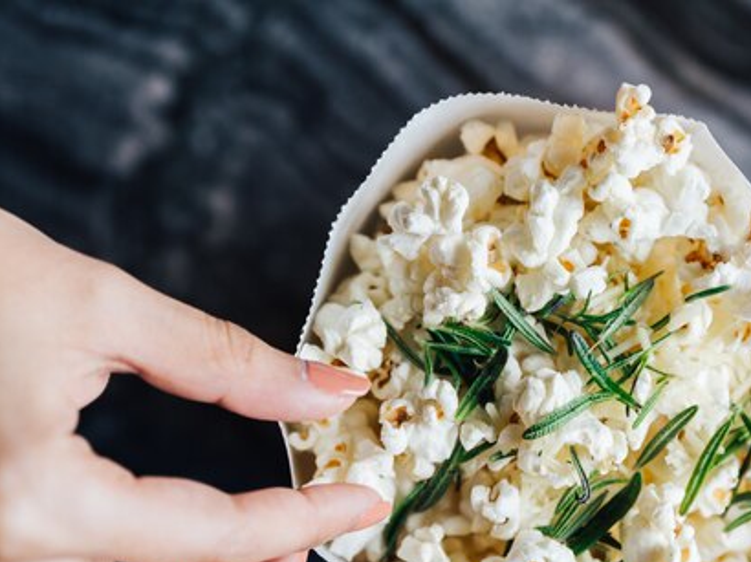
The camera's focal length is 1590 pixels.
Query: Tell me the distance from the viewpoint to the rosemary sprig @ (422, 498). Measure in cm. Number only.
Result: 33.8
